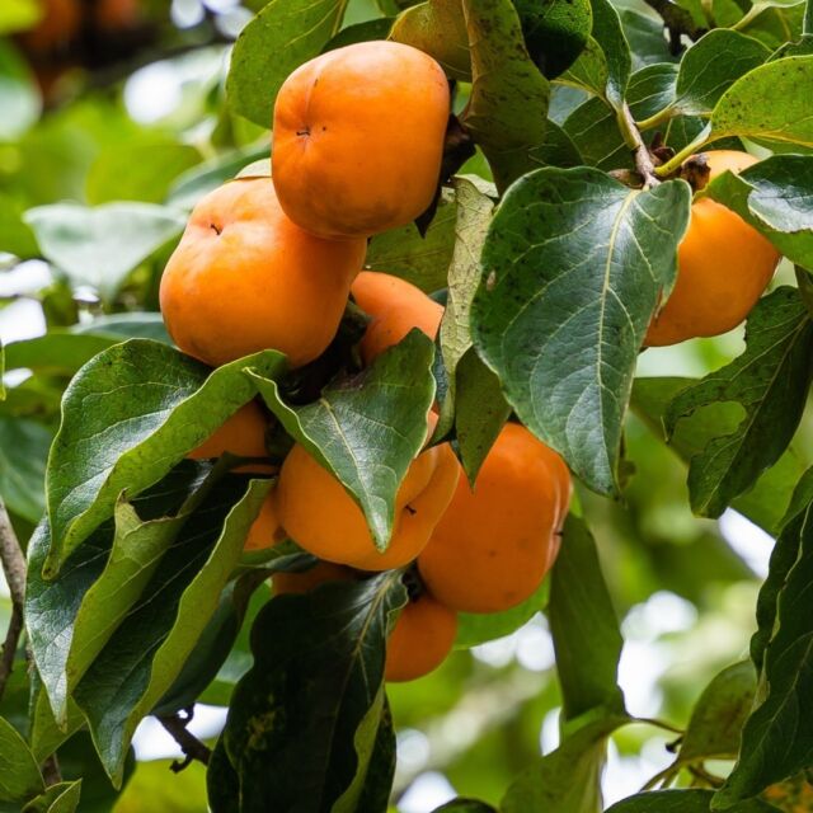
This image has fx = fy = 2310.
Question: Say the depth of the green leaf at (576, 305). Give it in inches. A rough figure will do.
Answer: The distance between the lens and the green leaf at (576, 305) is 33 in.

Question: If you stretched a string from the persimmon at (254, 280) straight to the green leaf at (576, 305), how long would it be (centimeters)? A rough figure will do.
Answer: The segment joining the persimmon at (254, 280) and the green leaf at (576, 305) has a length of 13 cm.

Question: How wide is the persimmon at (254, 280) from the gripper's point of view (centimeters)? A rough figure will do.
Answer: The physical width of the persimmon at (254, 280) comes out to 7 cm.

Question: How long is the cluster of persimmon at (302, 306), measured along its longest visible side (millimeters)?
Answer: The actual length of the cluster of persimmon at (302, 306) is close to 233 mm.

